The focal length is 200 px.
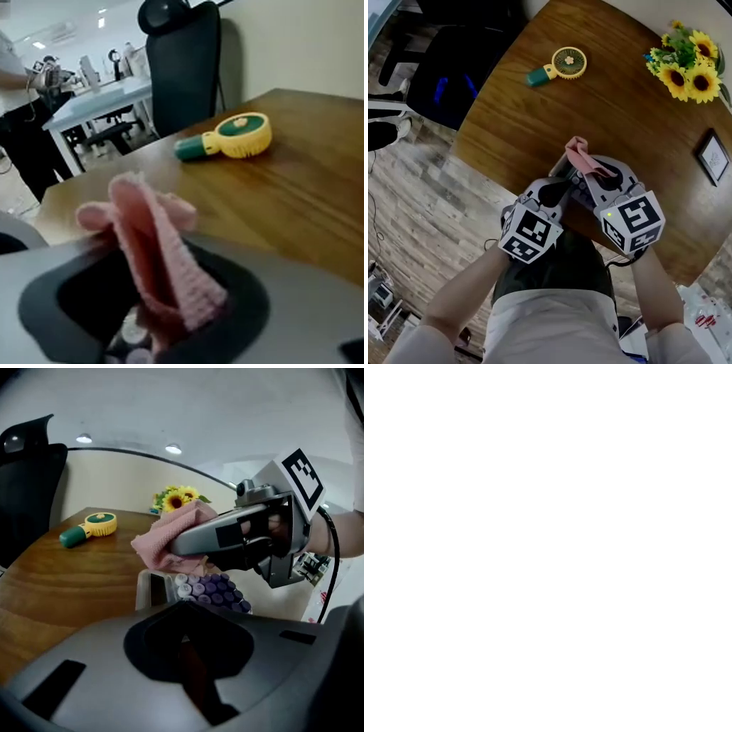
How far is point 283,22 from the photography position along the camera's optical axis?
35.1 cm

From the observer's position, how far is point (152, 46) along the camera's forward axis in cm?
75.7

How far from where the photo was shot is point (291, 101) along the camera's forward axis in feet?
1.298

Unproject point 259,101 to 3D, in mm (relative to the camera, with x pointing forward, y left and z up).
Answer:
(445, -192, 186)

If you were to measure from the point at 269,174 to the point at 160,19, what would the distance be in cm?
68.8

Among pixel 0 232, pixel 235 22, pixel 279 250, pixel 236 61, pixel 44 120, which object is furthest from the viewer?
pixel 44 120

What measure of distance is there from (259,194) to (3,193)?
3105 millimetres

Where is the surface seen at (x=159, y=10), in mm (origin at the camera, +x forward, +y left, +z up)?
(535, 65, 606)

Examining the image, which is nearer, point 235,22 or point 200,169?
point 200,169

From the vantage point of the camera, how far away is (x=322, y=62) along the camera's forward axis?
0.335 m

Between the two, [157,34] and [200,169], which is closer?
[200,169]

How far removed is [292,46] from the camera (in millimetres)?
374

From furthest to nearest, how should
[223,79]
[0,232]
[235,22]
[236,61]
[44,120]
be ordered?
1. [44,120]
2. [223,79]
3. [236,61]
4. [235,22]
5. [0,232]

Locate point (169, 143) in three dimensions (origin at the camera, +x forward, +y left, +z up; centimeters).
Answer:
(39.1, 2.4, 7.6)

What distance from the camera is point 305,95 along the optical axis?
1.293ft

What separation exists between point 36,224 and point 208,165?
0.282 metres

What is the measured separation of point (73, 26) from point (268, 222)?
4436mm

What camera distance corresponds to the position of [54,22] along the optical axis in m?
2.408

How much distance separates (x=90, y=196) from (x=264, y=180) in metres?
0.256

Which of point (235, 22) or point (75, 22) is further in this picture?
point (75, 22)

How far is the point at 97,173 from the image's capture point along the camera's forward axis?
363 mm

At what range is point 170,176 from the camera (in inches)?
11.80

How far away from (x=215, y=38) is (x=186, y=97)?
9.58 inches
